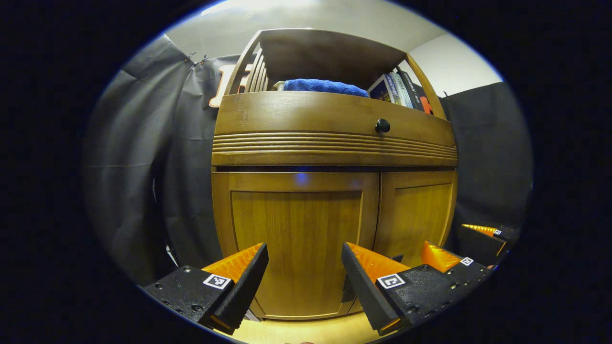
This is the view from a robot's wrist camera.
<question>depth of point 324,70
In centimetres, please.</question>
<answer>About 57.2 centimetres.</answer>
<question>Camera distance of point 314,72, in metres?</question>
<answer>Its depth is about 0.592 metres.</answer>
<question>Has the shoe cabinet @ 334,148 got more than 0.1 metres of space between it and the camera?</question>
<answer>Yep.</answer>
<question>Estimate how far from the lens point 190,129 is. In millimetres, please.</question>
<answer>Roughly 511 millimetres.</answer>
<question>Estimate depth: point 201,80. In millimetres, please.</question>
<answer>Depth: 520 millimetres.</answer>
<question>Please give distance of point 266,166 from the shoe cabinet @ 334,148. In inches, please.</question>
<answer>Close to 4.3 inches.</answer>
